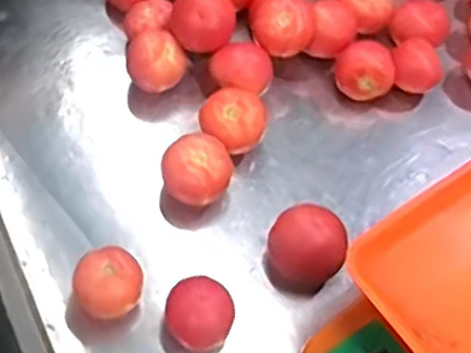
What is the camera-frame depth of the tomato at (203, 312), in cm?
62.6
